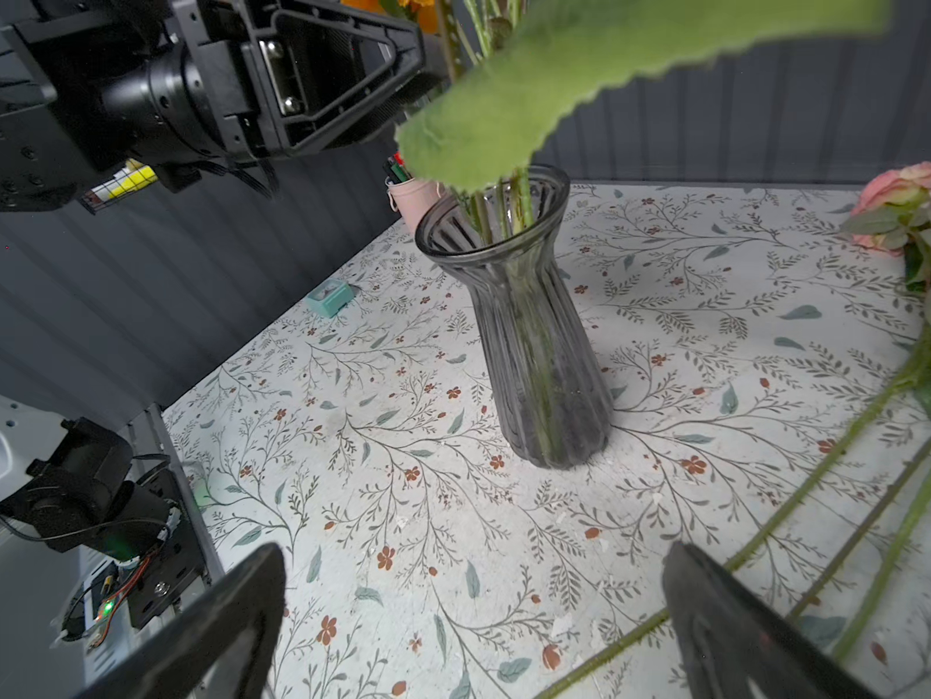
Operator: If the gripper moved a little to the left in this view, would it get closer to the vase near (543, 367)?
1. yes 2. no
Robot: 2
Operator: If the gripper closed right now aiming at the vase, on which side of the gripper, from the camera's view, would the vase be left behind, right or left?
1. left 2. right
Robot: 2
